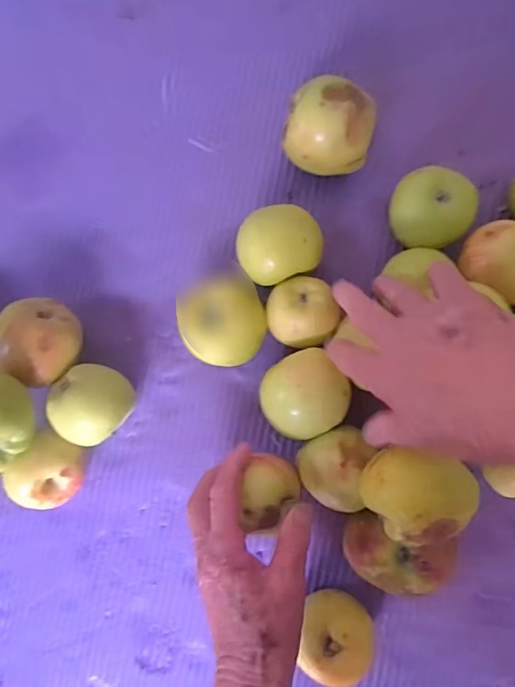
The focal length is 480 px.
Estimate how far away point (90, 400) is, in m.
0.362
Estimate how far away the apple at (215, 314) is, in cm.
38.0
